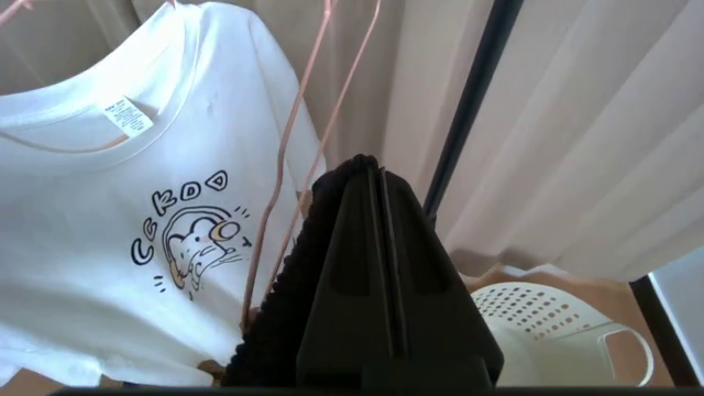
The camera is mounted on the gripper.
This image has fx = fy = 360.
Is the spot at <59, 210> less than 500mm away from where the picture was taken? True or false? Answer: True
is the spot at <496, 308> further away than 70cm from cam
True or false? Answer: True
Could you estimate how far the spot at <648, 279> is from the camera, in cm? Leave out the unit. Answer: 127.2
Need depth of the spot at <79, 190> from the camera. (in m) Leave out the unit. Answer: 0.366
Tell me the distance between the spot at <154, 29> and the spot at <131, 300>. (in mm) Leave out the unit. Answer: 367
